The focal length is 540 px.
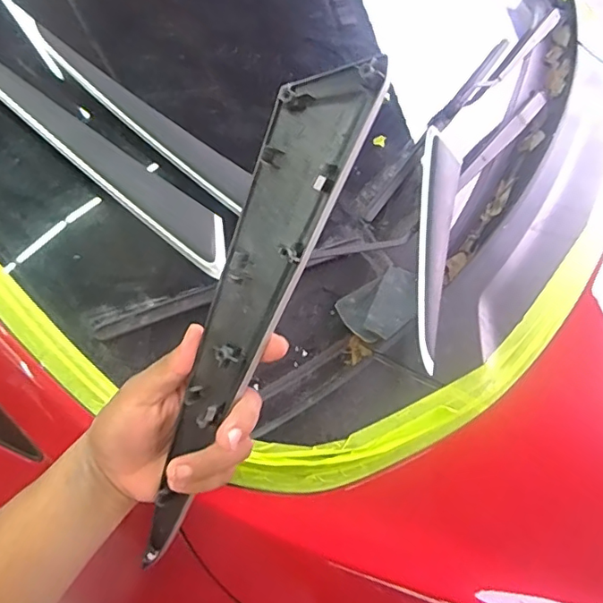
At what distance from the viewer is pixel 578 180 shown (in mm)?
884

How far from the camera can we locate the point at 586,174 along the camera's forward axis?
90.5 centimetres

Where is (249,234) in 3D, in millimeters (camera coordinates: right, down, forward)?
(-33, -42, 338)

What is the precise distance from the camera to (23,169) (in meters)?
0.55

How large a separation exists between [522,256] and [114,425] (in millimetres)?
611

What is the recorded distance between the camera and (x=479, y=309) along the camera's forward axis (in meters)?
0.68

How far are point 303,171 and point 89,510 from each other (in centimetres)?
27.8

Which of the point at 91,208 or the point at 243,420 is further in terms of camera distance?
the point at 91,208

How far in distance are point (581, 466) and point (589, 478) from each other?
4.1 cm

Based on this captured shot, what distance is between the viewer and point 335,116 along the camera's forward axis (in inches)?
12.65

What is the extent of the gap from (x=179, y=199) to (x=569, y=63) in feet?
3.19

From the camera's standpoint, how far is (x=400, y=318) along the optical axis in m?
0.69

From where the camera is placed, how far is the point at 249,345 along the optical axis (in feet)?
1.15

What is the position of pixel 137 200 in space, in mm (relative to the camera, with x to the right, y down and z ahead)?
(-181, -111, 593)

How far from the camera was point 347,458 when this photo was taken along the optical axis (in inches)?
21.78

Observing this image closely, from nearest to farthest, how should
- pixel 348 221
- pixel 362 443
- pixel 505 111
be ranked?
pixel 362 443 → pixel 348 221 → pixel 505 111

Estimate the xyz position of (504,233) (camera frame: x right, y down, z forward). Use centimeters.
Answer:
(28.8, -9.6, 76.6)

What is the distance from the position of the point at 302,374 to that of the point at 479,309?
0.24 metres

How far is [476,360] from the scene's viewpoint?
0.64m

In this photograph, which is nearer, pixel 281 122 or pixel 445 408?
pixel 281 122

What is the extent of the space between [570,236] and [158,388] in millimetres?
691

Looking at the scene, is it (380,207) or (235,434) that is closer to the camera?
(235,434)

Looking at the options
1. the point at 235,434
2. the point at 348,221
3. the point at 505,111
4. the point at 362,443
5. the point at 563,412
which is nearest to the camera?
the point at 235,434
